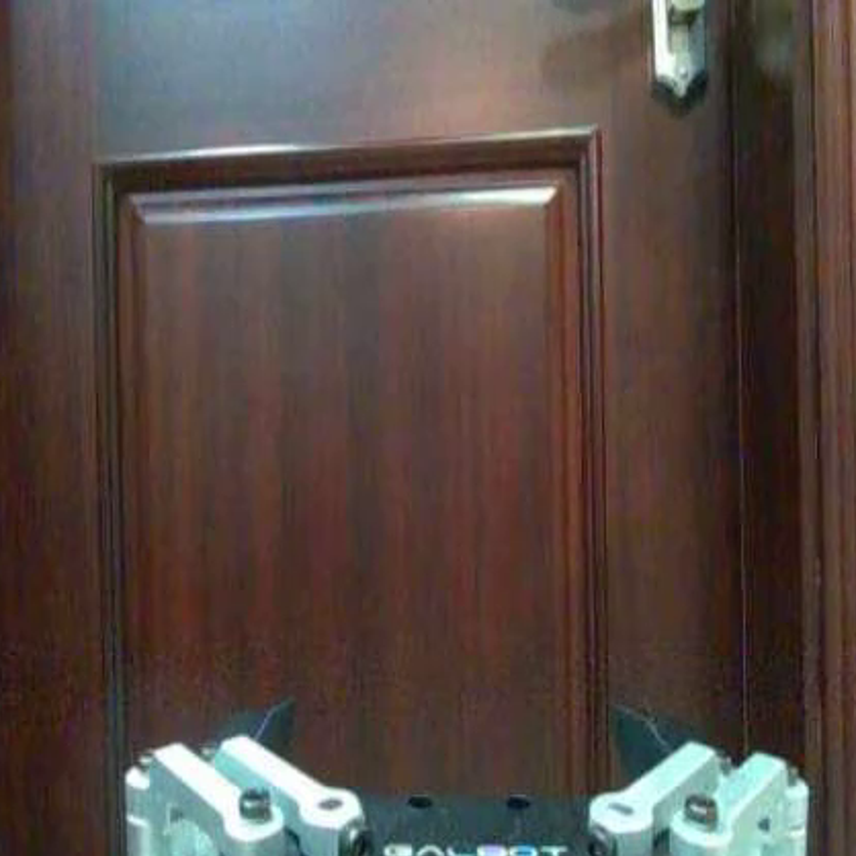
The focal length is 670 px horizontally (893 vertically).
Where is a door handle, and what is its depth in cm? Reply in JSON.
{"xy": [682, 60], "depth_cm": 56.8}
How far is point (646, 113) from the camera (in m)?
0.58
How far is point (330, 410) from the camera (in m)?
0.59
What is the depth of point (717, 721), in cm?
57.0
